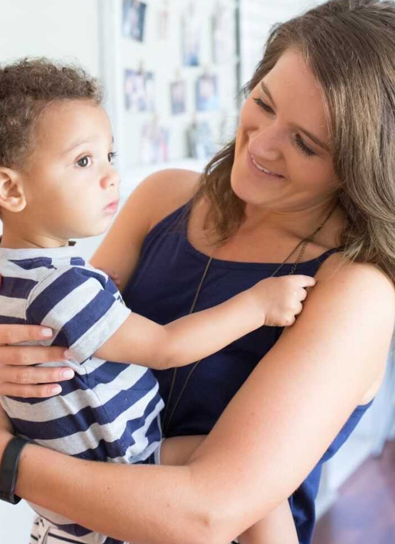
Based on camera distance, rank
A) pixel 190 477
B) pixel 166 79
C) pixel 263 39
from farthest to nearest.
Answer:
1. pixel 263 39
2. pixel 166 79
3. pixel 190 477

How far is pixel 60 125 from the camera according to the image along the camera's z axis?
1.15 m

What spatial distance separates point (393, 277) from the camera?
125 centimetres

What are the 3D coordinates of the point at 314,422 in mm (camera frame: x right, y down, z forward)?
(156, 202, 1146)

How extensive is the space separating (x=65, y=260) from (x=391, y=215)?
0.49 meters

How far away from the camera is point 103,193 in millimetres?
1188

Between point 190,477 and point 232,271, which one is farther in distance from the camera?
point 232,271

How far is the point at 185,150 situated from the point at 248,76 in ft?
1.72

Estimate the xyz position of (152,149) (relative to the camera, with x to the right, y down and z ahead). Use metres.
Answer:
(-0.15, -0.40, 2.75)

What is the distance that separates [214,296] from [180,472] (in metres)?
0.35

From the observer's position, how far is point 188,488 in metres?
1.09

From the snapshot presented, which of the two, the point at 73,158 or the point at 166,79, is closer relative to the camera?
the point at 73,158

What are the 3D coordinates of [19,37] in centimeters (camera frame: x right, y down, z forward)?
(-45, -59, 213)

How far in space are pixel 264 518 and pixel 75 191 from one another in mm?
542

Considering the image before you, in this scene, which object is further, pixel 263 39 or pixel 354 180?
pixel 263 39

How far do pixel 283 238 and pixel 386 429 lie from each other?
3210mm

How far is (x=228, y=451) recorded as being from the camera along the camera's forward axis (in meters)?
1.12

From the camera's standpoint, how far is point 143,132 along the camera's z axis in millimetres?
2698

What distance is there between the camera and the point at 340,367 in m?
1.16

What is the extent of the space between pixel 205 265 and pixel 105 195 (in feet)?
0.94

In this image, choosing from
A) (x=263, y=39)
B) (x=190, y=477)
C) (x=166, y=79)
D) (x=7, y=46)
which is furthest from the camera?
(x=263, y=39)

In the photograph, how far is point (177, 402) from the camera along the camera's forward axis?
1.33 metres

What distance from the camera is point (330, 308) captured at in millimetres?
1184
